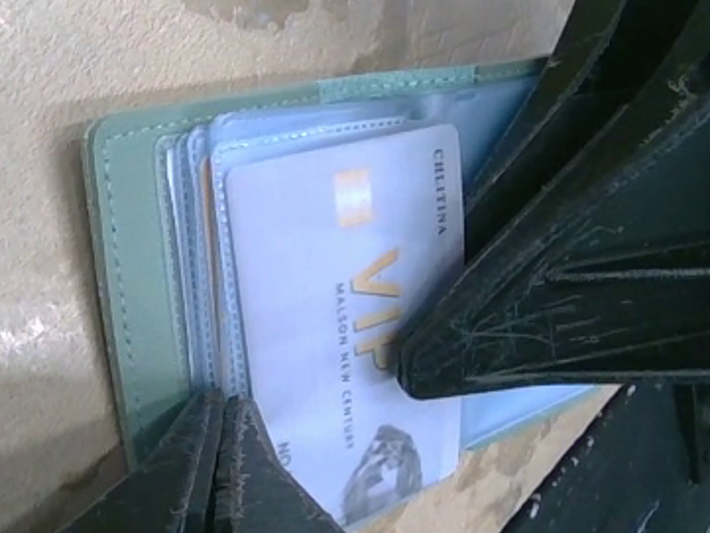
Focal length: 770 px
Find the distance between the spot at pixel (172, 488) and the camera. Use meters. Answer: Roughly 0.094m.
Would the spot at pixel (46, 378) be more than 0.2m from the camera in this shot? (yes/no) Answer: No.
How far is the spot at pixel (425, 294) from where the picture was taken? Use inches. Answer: Roughly 6.7in.
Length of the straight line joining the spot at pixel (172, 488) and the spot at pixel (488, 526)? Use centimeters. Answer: Roughly 18.0cm.
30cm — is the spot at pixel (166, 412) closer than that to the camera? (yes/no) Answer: Yes.
